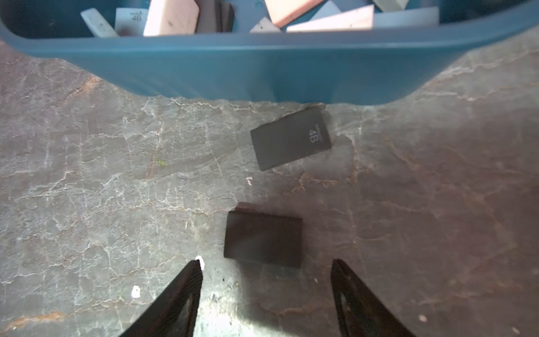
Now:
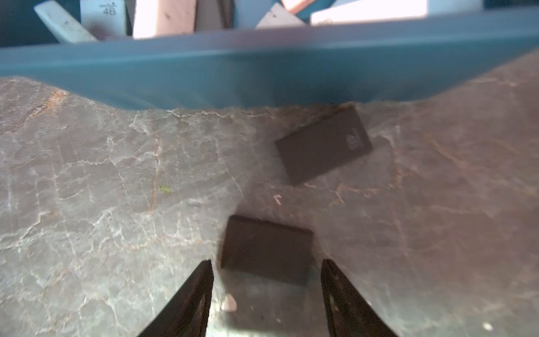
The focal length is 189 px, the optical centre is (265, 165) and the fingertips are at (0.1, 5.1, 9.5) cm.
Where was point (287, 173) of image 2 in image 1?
[257, 158]
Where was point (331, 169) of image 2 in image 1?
[297, 159]
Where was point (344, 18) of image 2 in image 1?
[313, 29]
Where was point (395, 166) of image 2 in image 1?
[353, 163]
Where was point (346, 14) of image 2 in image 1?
[316, 26]
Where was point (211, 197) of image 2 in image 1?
[196, 173]
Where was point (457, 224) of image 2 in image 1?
[405, 220]
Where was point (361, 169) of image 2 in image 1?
[323, 162]
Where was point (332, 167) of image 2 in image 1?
[298, 157]
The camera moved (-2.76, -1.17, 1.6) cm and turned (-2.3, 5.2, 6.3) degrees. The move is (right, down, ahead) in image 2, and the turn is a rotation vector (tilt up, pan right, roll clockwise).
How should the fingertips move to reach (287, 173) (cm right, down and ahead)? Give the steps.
Match in image 1: (257, 158)
Lens distortion: small
With the camera's turn undone = (257, 158) rotated by (2.3, -5.2, -6.3) degrees = (239, 152)
Shift in x = 239 − 287 = -48 px
Pixels from centre = 239 − 265 = -26 px
Depth = (focal length × move right − pixels from centre × move ahead) / shift = (189 × (-2.76) − (-26) × 1.6) / (-48) = (-521.64 − (-41.6)) / (-48) = -480.04 / (-48) = 10.0 cm
Right of the camera = (x − centre x) × depth / focal length = (287 − 265) × 10.0 / 189 = 1.2 cm
Down from the camera = (y − centre y) × depth / focal length = (173 − 165) × 10.0 / 189 = 0.4 cm
Offset = (right, down, depth) − fingertips = (1.2, 0.4, 10.0) − (0.1, 5.1, 9.5) = (1.1, -4.7, 0.5) cm
Would closing now pinch that exact spot? no
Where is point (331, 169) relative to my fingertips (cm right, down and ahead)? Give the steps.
Match in image 1: (297, 159)
Lens distortion: small
With the camera's turn undone = (297, 159) rotated by (2.3, -5.2, -6.3) degrees = (278, 149)
Shift in x = 278 − 331 = -53 px
Pixels from centre = 278 − 265 = 13 px
Depth = (focal length × move right − pixels from centre × move ahead) / shift = (189 × (-2.76) − 13 × 1.6) / (-53) = (-521.64 − 20.8) / (-53) = -542.44 / (-53) = 10.2 cm
Right of the camera = (x − centre x) × depth / focal length = (331 − 265) × 10.2 / 189 = 3.6 cm
Down from the camera = (y − centre y) × depth / focal length = (169 − 165) × 10.2 / 189 = 0.2 cm
Offset = (right, down, depth) − fingertips = (3.6, 0.2, 10.2) − (0.1, 5.1, 9.5) = (3.5, -4.9, 0.7) cm
Would closing now pinch that exact spot? no
